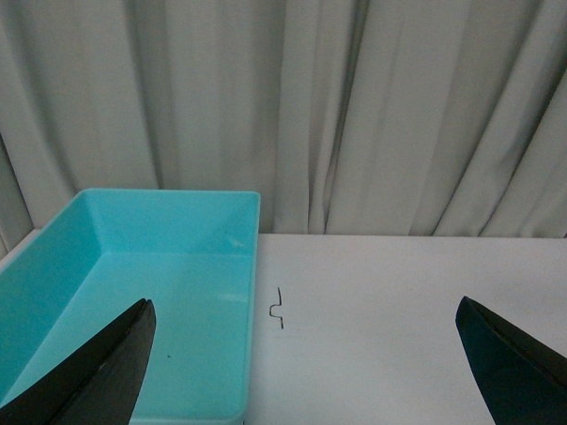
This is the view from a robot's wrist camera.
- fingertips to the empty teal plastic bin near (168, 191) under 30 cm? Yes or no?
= no
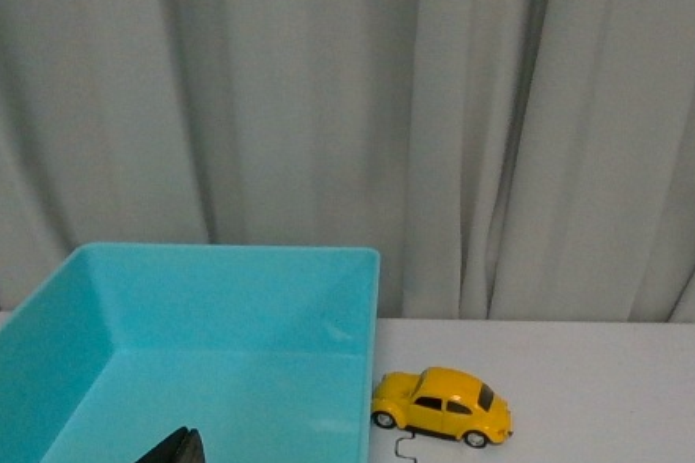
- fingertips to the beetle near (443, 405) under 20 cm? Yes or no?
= no
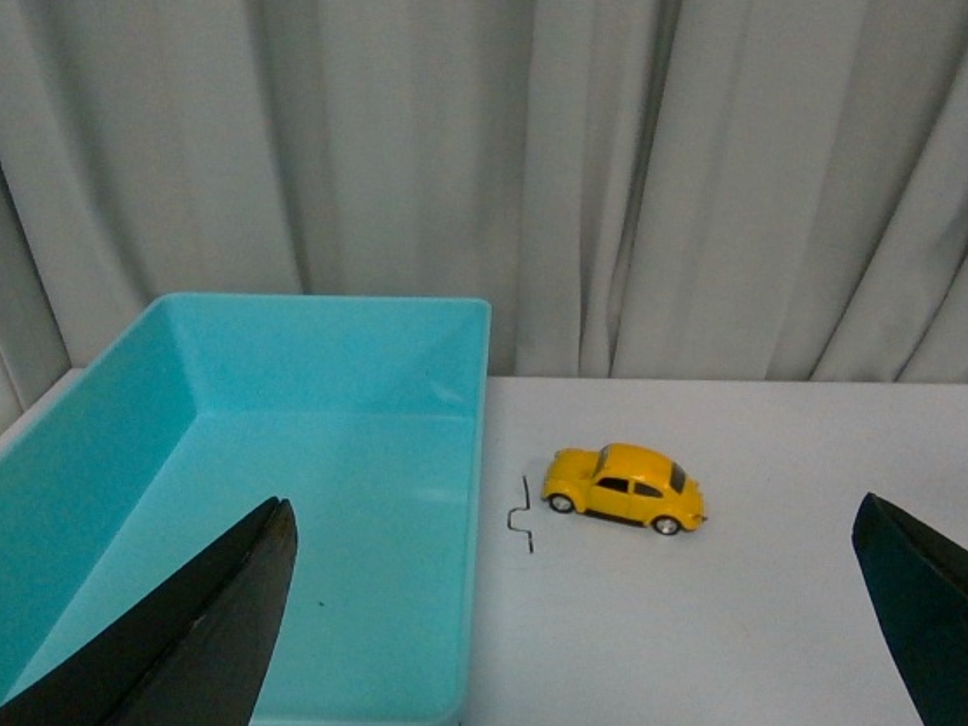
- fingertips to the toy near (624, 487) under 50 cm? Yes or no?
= yes
